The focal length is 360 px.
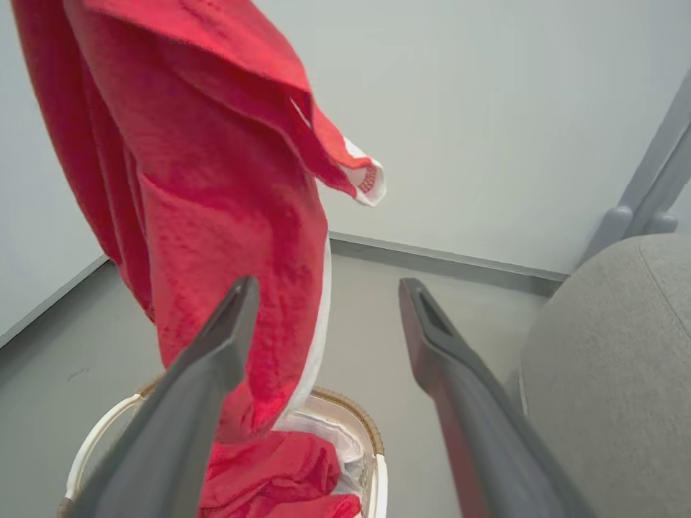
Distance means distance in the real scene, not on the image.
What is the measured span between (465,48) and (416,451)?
608 mm

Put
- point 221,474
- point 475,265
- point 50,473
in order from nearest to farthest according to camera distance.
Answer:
1. point 221,474
2. point 50,473
3. point 475,265

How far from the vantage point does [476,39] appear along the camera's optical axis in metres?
0.53

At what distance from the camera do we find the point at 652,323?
315 mm

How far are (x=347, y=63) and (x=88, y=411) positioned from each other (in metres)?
0.71

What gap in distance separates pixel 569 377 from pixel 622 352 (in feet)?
0.21

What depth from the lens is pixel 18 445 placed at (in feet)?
1.52

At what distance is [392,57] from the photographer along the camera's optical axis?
0.57m

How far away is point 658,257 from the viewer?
0.36 metres

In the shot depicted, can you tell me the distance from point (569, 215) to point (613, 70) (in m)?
0.24

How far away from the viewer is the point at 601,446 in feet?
0.98

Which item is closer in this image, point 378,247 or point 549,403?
point 549,403

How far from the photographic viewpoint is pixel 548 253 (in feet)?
2.38

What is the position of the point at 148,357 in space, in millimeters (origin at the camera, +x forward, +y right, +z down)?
(611, -358, 179)

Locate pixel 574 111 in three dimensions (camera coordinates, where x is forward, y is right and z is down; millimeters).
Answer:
(567, 359, -233)

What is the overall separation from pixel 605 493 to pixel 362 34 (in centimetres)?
63.8

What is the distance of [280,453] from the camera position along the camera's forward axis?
15.00 inches

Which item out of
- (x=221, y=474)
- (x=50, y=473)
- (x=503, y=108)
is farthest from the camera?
(x=503, y=108)

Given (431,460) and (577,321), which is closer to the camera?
(577,321)

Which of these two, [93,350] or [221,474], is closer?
[221,474]

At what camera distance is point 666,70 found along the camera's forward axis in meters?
0.51

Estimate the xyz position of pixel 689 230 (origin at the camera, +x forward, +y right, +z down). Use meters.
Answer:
(0.639, 0.602, -0.050)

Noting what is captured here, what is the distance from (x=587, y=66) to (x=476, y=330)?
467 millimetres
